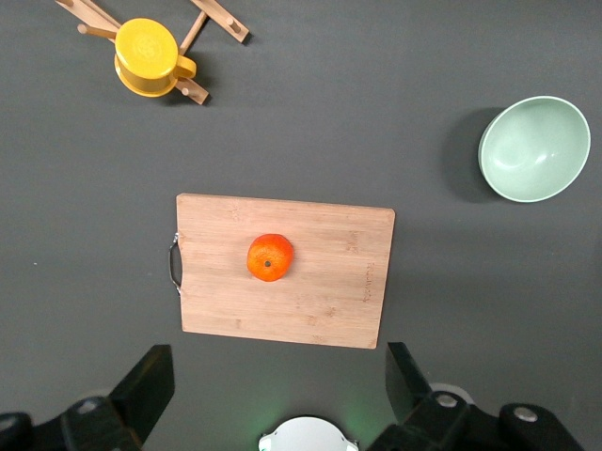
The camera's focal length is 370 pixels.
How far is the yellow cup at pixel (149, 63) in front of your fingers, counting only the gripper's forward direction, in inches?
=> 10.7 in
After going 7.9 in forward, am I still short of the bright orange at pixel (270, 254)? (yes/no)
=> yes
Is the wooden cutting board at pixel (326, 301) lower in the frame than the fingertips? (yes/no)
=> no
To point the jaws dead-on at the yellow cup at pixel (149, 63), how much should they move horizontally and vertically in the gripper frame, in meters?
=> 0.168 m left / 0.230 m up
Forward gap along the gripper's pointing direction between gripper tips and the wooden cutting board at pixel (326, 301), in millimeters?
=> 418 mm
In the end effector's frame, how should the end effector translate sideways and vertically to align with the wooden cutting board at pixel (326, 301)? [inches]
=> 1.8 in right / 3.6 in down
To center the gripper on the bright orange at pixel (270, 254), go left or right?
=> left
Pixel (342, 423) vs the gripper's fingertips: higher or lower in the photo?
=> lower
